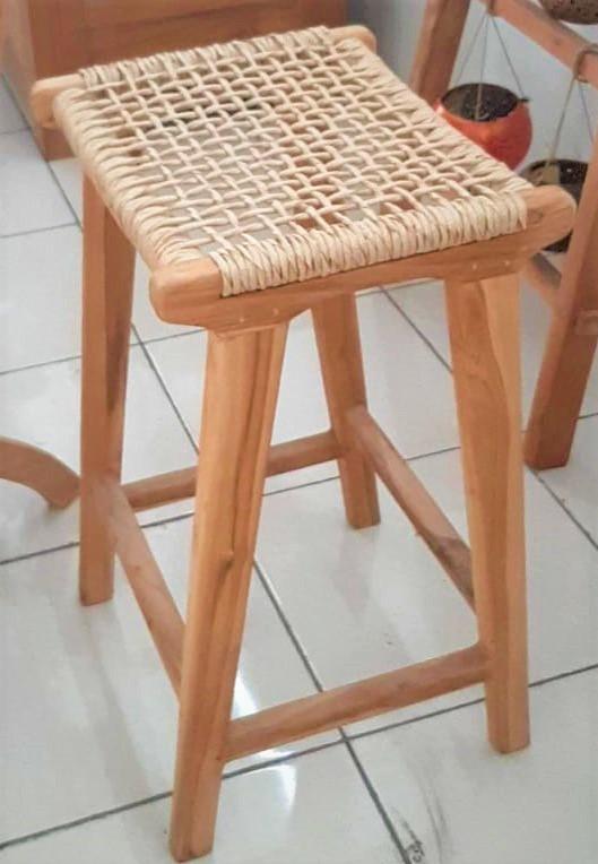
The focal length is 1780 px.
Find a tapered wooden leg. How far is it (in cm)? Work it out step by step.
Pixel: (221, 568)
Edges: (189, 857), (248, 333)
Size in pixels = √((248 - 189)² + (857 - 333)²) = 527 px
Real size ≈ 46.7 cm
Distance from the camera = focal length · real size / size in pixels = 1780 · 46.7 / 527 = 157.7 cm
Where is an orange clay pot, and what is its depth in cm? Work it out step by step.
Pixel: (491, 121)
Edges: (447, 93), (528, 145)
Size in pixels = √((528 - 447)² + (145 - 93)²) = 96 px
Real size ≈ 12.3 cm
Distance from the camera = focal length · real size / size in pixels = 1780 · 12.3 / 96 = 228.1 cm
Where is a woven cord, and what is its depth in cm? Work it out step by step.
Pixel: (282, 160)
Edges: (61, 126), (522, 200)
Size in pixels = √((522 - 61)² + (200 - 126)²) = 467 px
Real size ≈ 41.8 cm
Distance from the camera = focal length · real size / size in pixels = 1780 · 41.8 / 467 = 159.3 cm
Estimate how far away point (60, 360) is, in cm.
248.6
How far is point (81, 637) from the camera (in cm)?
202.8
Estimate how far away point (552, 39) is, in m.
2.11
